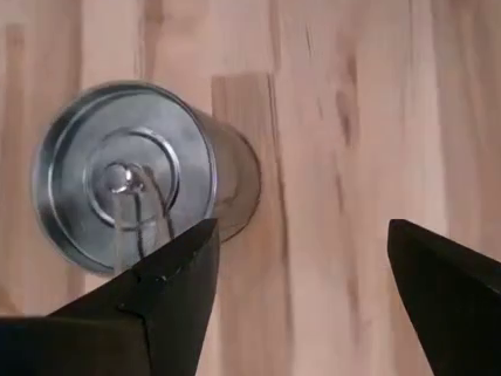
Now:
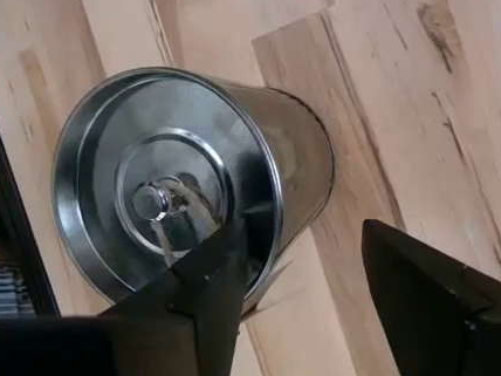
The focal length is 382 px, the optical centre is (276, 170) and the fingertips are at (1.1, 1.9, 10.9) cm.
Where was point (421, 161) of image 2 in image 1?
[313, 202]
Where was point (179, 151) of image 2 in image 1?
[148, 148]
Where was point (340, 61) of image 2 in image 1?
[273, 112]
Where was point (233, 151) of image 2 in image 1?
[188, 159]
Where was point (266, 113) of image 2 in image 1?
[220, 139]
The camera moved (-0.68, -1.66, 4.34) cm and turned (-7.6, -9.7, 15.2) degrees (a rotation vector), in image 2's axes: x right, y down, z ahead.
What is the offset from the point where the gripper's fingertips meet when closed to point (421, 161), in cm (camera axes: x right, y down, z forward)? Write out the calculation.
Match in image 1: (313, 202)
Lens distortion: small
Corrected for the turn = (313, 202) rotated by (7.6, 9.7, -15.2) degrees = (380, 132)
Shift in x = 380 - 421 = -41 px
Pixels from centre = 380 - 276 = 104 px
Depth = (focal length * move right - pixels from centre * move ahead) / shift = (382 * (-0.68) - 104 * 4.34) / (-41) = (-259.76 - 451.36) / (-41) = -711.12 / (-41) = 17.3 cm
Right of the camera = (x - centre x) * depth / focal length = (421 - 276) * 17.3 / 382 = 6.6 cm
Down from the camera = (y - centre y) * depth / focal length = (161 - 170) * 17.3 / 382 = -0.4 cm
From the fingertips = (right, down, depth) - fingertips = (6.6, -0.4, 17.3) - (1.1, 1.9, 10.9) = (5.5, -2.3, 6.4) cm
Between the fingers? no
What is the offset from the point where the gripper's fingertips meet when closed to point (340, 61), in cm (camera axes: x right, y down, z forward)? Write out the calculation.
Match in image 1: (273, 112)
Lens distortion: small
Corrected for the turn = (273, 112) rotated by (7.6, 9.7, -15.2) degrees = (316, 53)
Shift in x = 316 - 340 = -24 px
Pixels from centre = 316 - 276 = 40 px
Depth = (focal length * move right - pixels from centre * move ahead) / shift = (382 * (-0.68) - 40 * 4.34) / (-24) = (-259.76 - 173.6) / (-24) = -433.36 / (-24) = 18.1 cm
Right of the camera = (x - centre x) * depth / focal length = (340 - 276) * 18.1 / 382 = 3.0 cm
Down from the camera = (y - centre y) * depth / focal length = (61 - 170) * 18.1 / 382 = -5.2 cm
From the fingertips = (right, down, depth) - fingertips = (3.0, -5.2, 18.1) - (1.1, 1.9, 10.9) = (1.9, -7.1, 7.2) cm
Between the fingers? no
